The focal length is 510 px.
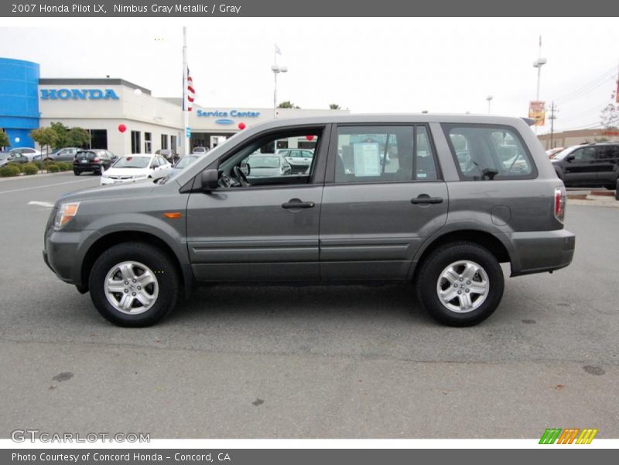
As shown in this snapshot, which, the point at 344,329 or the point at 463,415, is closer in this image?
the point at 463,415

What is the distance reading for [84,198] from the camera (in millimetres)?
4793

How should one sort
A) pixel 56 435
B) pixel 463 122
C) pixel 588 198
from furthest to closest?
pixel 588 198 → pixel 463 122 → pixel 56 435

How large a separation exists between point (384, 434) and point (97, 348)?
2616 millimetres

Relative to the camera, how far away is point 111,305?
4.75 metres

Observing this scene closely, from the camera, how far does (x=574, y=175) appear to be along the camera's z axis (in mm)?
18375

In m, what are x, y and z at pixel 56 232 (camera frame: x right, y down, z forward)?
(-2.36, 0.00, 4.79)

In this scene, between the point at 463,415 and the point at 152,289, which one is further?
the point at 152,289

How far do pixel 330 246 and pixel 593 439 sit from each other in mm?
2468

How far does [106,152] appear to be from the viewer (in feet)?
107

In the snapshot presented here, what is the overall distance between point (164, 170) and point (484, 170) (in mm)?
15069

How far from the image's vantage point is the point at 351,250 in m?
4.69

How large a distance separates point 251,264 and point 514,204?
8.12 ft

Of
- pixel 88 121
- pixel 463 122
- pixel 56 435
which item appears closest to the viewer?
pixel 56 435

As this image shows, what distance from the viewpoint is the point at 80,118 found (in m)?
44.2

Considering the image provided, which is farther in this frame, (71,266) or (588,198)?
(588,198)

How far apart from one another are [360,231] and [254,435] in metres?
2.18

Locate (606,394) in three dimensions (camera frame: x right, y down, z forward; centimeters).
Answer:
(205, 112, 355)

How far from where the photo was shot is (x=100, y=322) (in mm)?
4980

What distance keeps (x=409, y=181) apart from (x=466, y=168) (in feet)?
1.85

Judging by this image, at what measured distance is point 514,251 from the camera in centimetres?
474

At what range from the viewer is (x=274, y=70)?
3350cm

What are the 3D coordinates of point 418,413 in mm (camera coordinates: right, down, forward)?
(699, 1161, 3299)
